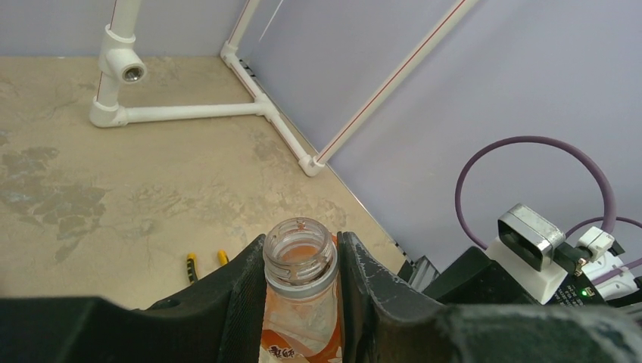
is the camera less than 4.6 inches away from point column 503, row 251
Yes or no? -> No
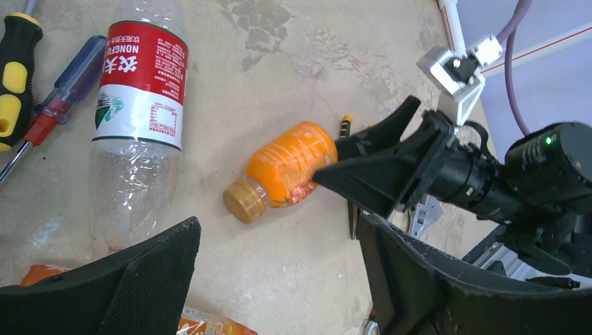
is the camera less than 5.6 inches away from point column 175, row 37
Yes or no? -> No
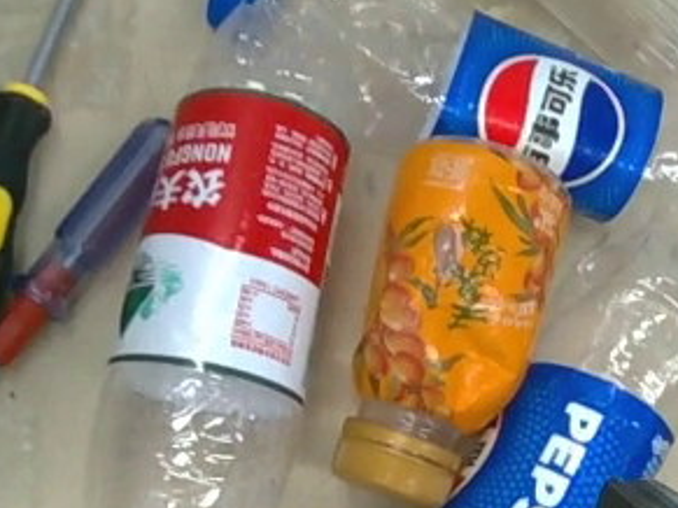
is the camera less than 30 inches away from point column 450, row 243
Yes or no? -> Yes
